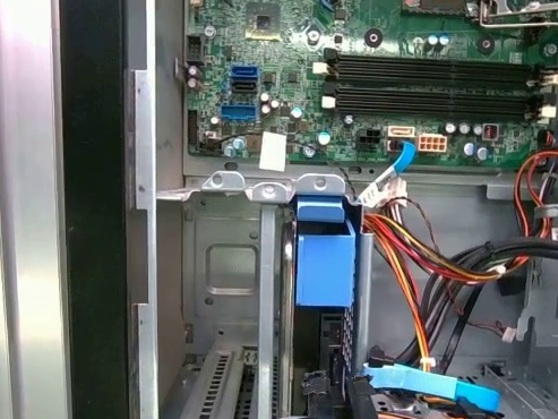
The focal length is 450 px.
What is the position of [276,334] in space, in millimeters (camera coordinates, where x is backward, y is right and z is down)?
(-171, -1, 48)

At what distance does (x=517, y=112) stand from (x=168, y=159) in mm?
228

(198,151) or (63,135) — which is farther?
(198,151)

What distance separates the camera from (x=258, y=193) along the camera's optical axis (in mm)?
161

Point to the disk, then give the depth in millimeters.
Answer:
[325, 267], 164 millimeters

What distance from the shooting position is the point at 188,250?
320 mm

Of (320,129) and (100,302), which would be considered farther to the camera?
(320,129)

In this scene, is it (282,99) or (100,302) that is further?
(282,99)

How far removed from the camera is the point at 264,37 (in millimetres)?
298

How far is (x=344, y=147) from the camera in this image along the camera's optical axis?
11.84 inches

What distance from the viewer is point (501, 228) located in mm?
314

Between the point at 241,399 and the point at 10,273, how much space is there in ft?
0.66

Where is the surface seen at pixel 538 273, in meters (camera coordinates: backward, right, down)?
(-0.263, 0.159, 0.039)

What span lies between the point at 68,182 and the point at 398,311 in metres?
0.25

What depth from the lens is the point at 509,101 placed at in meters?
0.29

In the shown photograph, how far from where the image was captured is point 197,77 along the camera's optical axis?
0.956 feet

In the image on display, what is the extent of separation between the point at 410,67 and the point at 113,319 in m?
0.24

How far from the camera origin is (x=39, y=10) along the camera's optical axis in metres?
0.32

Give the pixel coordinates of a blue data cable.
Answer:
(434, 384)
